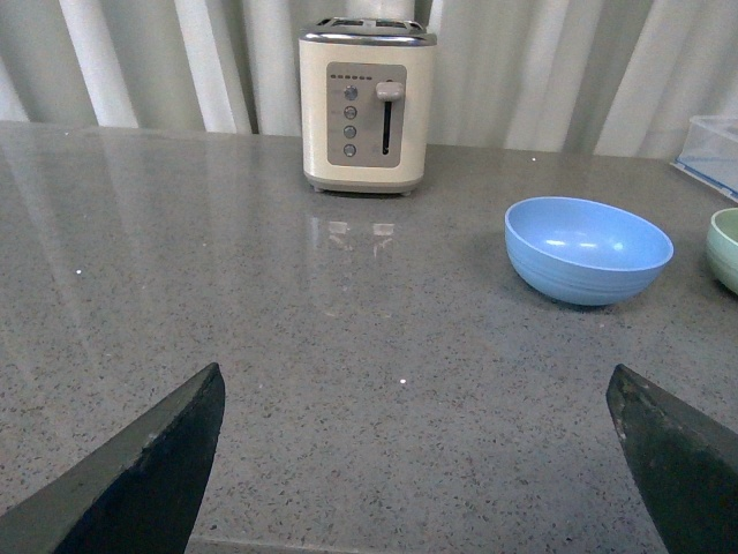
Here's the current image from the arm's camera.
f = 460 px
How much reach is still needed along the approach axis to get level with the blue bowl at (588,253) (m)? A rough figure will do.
0.32 metres
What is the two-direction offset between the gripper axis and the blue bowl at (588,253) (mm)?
right by 206 millimetres / down by 128 millimetres
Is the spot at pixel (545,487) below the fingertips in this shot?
yes
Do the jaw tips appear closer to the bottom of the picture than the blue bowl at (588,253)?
yes
